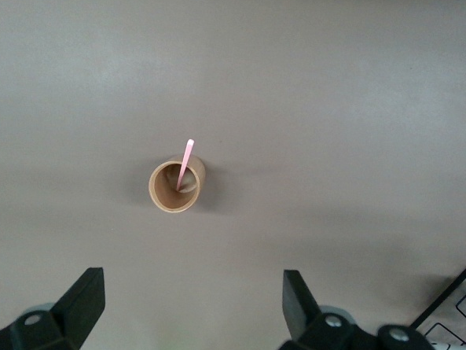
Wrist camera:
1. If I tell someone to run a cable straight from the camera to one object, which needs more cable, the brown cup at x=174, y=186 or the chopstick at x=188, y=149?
the brown cup
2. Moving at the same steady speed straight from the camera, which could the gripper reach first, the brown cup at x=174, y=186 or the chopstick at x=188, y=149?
the chopstick
